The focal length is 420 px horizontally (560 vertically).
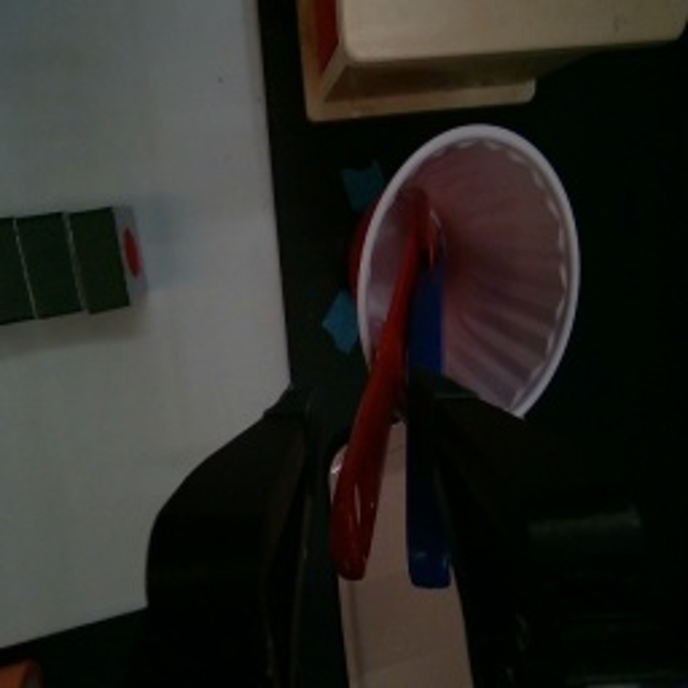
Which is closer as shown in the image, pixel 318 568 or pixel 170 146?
pixel 170 146

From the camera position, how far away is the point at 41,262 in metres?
0.202

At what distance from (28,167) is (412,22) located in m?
0.214

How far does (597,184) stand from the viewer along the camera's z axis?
313 millimetres

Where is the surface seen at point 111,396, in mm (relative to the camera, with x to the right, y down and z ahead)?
(-147, 24, 261)

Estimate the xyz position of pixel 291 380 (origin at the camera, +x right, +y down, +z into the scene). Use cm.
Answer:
(-3.7, 1.8, 28.6)

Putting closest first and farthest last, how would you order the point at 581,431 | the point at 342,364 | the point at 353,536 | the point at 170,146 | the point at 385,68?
the point at 353,536 < the point at 385,68 < the point at 170,146 < the point at 342,364 < the point at 581,431

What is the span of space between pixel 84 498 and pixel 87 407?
1.83 inches

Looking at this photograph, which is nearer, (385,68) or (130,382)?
(385,68)

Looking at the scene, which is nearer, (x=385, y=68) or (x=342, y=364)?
(x=385, y=68)

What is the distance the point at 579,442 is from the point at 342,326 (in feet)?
0.713

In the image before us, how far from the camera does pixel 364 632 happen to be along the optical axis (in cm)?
33.4

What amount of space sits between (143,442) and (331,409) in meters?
0.124

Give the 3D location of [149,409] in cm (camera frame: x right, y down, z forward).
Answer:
(-12.7, 3.1, 26.8)

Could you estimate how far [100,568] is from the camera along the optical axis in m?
0.278

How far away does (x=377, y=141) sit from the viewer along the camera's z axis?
0.894 ft

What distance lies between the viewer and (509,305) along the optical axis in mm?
214

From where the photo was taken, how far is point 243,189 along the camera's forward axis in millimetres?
258

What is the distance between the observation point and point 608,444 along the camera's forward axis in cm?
36.0

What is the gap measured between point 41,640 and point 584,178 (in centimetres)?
45.0

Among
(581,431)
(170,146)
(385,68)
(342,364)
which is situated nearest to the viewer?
(385,68)

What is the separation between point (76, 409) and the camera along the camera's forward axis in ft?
0.845

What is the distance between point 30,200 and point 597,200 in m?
0.377
